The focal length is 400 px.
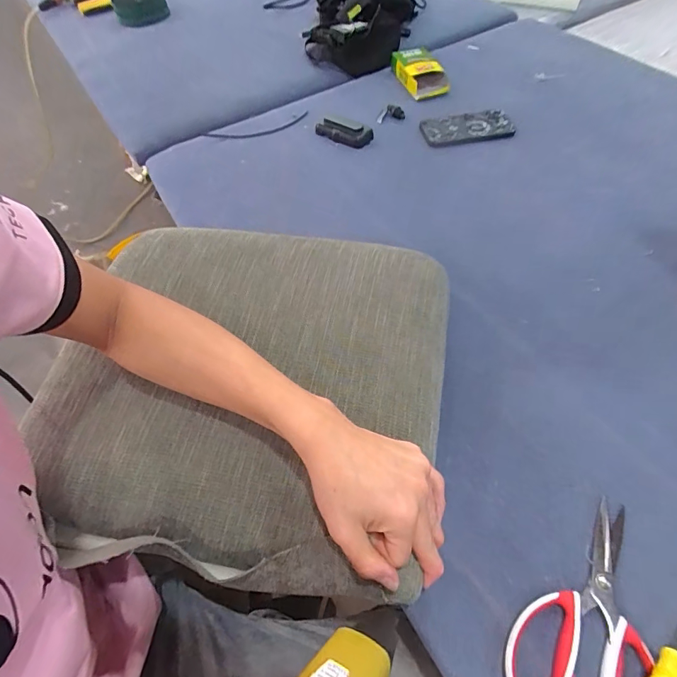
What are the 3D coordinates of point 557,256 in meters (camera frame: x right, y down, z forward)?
(0.307, -0.115, 0.565)

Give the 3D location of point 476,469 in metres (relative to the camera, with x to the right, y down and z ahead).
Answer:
(0.143, 0.135, 0.418)

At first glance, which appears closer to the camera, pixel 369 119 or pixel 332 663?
pixel 332 663

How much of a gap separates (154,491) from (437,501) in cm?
26.1

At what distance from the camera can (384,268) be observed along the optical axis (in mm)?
476

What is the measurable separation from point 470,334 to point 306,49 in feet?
3.235

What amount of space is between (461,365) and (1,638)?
0.450 meters

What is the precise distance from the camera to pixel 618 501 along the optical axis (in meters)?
0.392

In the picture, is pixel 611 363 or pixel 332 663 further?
pixel 611 363

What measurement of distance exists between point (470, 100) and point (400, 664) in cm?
99.8

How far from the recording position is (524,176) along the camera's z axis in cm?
65.7

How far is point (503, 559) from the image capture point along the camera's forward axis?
37.2 cm

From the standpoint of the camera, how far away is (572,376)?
0.465 meters

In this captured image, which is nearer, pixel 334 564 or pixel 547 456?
pixel 334 564

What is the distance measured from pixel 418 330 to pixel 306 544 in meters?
0.231

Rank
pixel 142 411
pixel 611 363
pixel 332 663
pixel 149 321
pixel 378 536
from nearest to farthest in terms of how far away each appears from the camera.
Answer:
pixel 332 663 < pixel 378 536 < pixel 149 321 < pixel 142 411 < pixel 611 363

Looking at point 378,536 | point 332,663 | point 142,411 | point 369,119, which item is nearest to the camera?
point 332,663

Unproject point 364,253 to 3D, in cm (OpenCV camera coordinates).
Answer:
(3.1, -10.3, 49.1)

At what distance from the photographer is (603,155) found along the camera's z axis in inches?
27.05

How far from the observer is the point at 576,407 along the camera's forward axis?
0.443m

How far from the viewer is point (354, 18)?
1013 millimetres

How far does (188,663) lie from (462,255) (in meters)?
0.578

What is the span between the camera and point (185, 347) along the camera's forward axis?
1.214ft
